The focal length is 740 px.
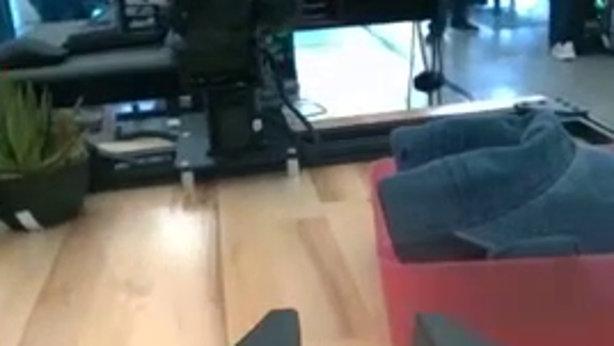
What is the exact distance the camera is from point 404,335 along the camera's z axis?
43.5 centimetres

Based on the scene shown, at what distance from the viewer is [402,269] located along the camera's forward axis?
0.416 m

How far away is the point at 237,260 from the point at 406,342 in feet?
0.611

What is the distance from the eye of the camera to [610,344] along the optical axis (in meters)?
0.425

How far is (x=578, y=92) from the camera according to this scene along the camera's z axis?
3623 mm

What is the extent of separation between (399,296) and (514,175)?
0.095 metres

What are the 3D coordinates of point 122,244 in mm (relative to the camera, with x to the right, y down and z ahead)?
(-156, 61, 627)

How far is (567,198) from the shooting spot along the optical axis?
43.3 centimetres

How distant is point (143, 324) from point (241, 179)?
277mm

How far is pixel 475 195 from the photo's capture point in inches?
16.74

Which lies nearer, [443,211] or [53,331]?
[443,211]

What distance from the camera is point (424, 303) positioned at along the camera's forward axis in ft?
1.387

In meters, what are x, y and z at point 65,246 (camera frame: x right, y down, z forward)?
(-0.207, 0.063, 0.631)

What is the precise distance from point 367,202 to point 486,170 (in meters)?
0.252

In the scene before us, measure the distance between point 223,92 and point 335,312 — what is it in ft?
1.074

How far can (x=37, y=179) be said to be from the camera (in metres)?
0.646

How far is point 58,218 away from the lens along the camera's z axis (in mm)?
671

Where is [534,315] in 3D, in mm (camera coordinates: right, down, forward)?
(130, 81, 421)
